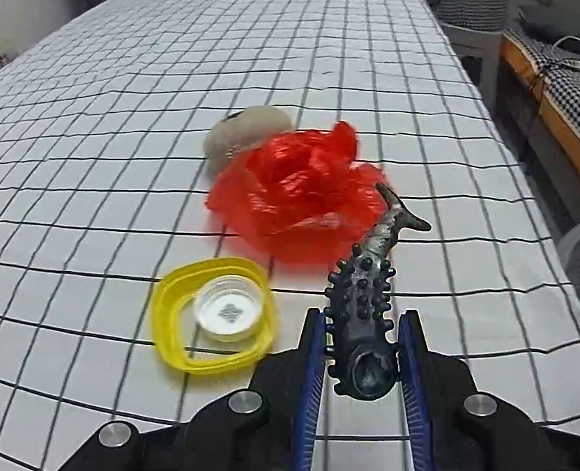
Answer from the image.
range to the spot at column 130, row 381 (cm) = 22.6
distance from camera to the spot at column 191, row 14 (cm) = 74.8
less depth (the spot at column 462, row 334 vs the spot at column 514, row 194) = spot at column 462, row 334
